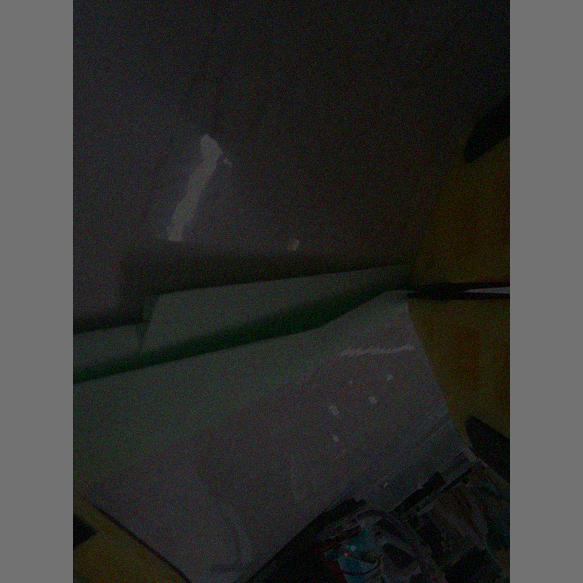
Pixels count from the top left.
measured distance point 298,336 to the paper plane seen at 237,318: 1.9 cm.
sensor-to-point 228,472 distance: 11.6 cm.
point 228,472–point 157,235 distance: 9.6 cm.
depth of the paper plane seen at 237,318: 6.1 cm.
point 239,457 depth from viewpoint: 11.2 cm.
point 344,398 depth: 12.7 cm.
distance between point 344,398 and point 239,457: 4.1 cm.
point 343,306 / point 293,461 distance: 9.7 cm.
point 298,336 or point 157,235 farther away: Point 298,336.
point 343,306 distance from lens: 7.8 cm.
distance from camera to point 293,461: 14.8 cm.
